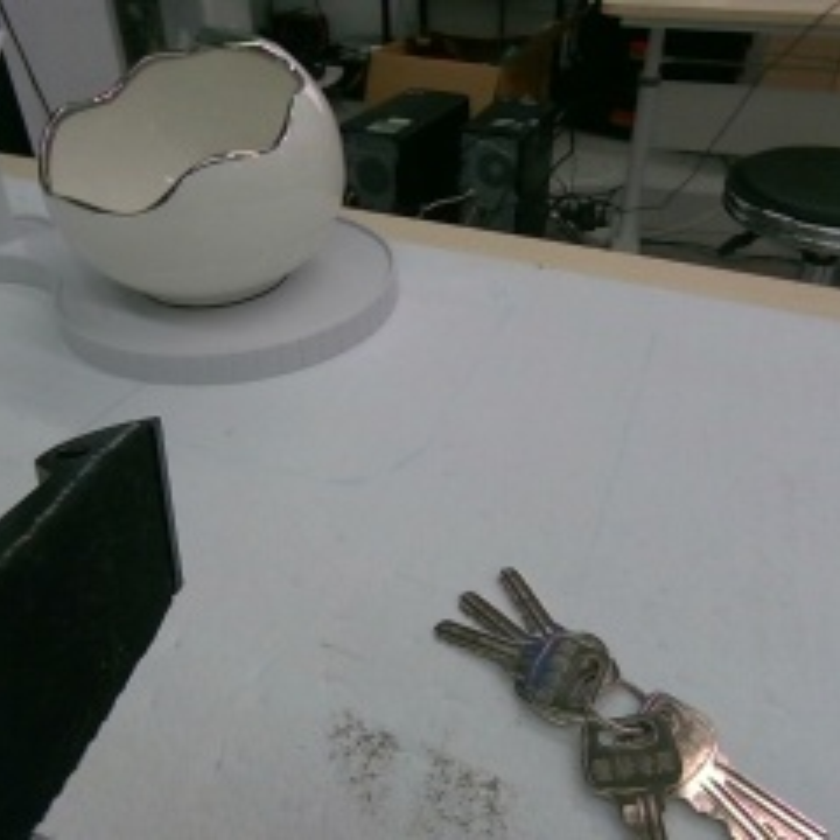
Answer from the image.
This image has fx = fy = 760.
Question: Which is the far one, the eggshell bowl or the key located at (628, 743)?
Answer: The eggshell bowl

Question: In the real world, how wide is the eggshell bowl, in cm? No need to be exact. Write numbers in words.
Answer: Twelve centimetres

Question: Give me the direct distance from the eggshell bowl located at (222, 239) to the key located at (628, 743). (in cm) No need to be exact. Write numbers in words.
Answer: Twenty-four centimetres

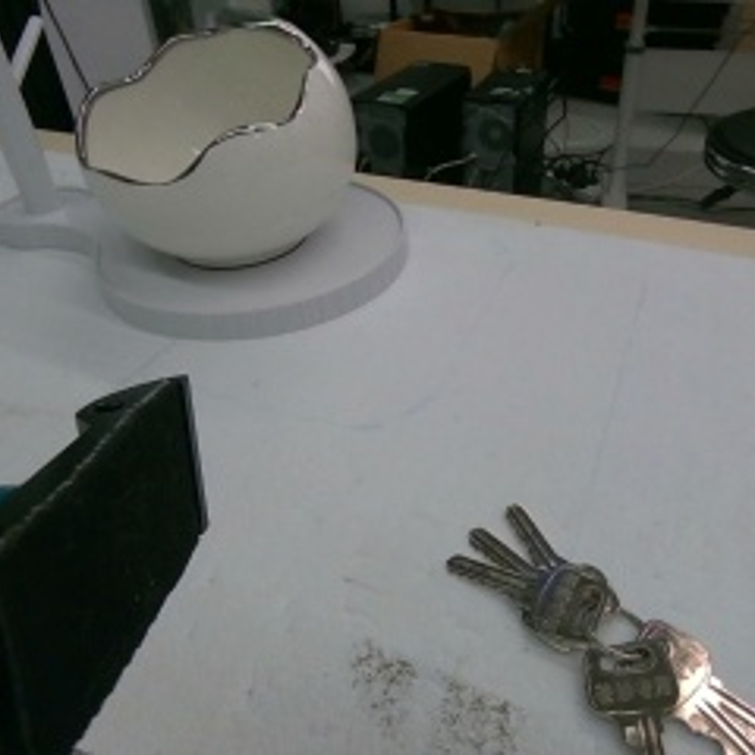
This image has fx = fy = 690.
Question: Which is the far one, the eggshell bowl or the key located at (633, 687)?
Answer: The eggshell bowl

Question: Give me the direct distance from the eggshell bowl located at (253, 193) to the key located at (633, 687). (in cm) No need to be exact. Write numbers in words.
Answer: Twenty-four centimetres

